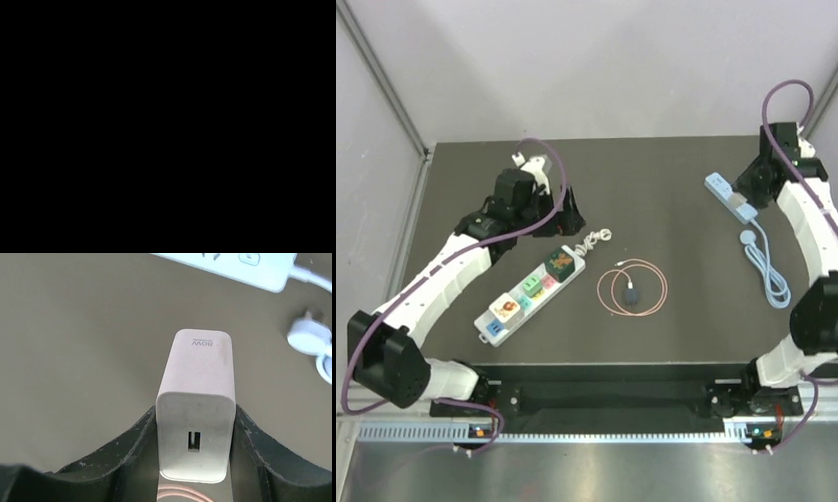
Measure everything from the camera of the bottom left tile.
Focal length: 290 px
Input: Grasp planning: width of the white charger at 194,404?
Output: about 1.2 inches
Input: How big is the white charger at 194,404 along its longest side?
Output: about 2.9 inches
